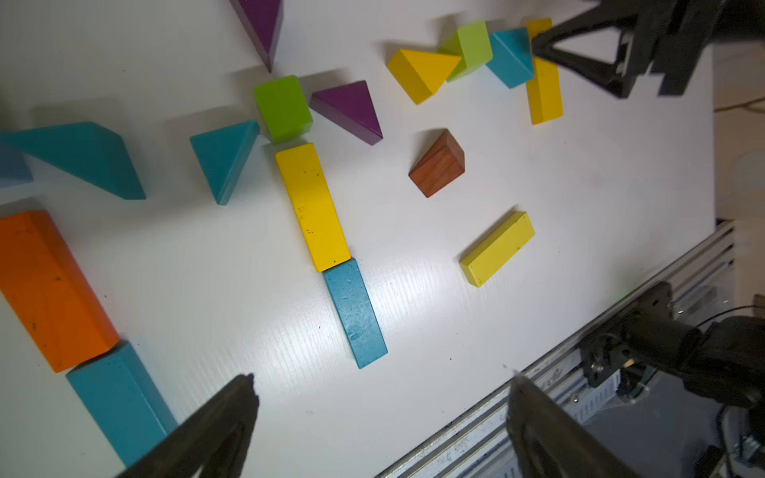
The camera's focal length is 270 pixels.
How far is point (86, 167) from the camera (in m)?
0.15
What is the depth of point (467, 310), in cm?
28.6
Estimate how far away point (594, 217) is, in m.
0.34
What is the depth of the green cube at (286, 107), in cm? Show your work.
Physical size: about 3.0 cm
Opposite edges: (263, 117), (305, 100)
Apparent size = sqrt((305 - 263)^2 + (117 - 100)^2) = 45 px
Distance = focal length * physical size / apparent size = 270 * 3.0 / 45 = 18.0 cm
